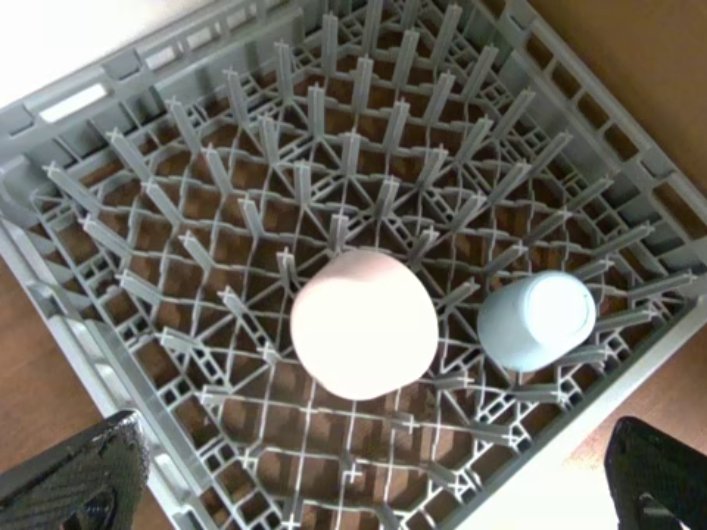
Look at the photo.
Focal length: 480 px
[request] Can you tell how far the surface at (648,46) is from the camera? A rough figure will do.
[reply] The surface at (648,46) sits about 41 centimetres away.
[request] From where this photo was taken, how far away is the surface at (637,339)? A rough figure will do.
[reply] About 47 centimetres.
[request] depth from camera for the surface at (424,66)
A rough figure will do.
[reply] It's roughly 52 centimetres from the lens.
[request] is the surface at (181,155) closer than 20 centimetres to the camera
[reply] no
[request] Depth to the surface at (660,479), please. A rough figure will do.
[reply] Around 8 centimetres.
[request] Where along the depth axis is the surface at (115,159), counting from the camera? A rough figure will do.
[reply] I'd estimate 47 centimetres.
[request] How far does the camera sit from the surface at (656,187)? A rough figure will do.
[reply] Around 45 centimetres.
